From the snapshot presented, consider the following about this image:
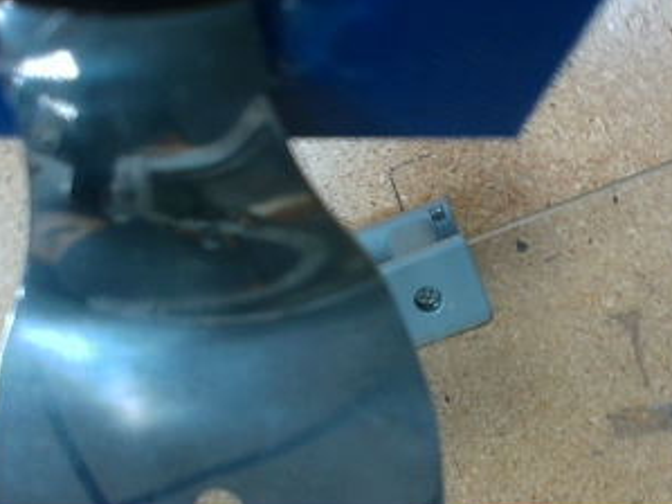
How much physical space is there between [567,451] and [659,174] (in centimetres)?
10.0

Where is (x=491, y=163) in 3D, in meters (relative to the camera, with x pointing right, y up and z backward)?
(0.051, 0.029, -0.224)

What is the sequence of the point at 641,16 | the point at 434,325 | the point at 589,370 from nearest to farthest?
the point at 434,325
the point at 641,16
the point at 589,370

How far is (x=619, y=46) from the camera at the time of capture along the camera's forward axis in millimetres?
214

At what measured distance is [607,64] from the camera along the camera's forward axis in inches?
8.47

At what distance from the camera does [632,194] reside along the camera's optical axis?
8.74 inches

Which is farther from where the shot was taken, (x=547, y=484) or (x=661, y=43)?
(x=547, y=484)

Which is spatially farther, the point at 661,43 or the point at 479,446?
the point at 479,446

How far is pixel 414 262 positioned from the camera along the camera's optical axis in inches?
6.56

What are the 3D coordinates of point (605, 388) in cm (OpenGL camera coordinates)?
(9.2, -4.7, -23.6)

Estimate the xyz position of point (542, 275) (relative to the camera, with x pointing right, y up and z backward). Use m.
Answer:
(0.069, -0.008, -0.230)

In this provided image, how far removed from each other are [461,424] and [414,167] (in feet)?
0.301

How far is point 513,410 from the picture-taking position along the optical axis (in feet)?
0.788

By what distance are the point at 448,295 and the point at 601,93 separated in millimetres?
96

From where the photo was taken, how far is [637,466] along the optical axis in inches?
9.49

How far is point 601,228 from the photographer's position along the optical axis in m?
0.225

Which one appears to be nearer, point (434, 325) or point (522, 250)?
point (434, 325)

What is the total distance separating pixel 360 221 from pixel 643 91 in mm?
98

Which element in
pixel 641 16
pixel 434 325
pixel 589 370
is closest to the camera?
pixel 434 325

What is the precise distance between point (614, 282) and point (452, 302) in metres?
0.087

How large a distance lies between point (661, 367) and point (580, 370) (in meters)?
0.027

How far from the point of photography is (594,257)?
0.227m

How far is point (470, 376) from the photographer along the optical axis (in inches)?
9.41
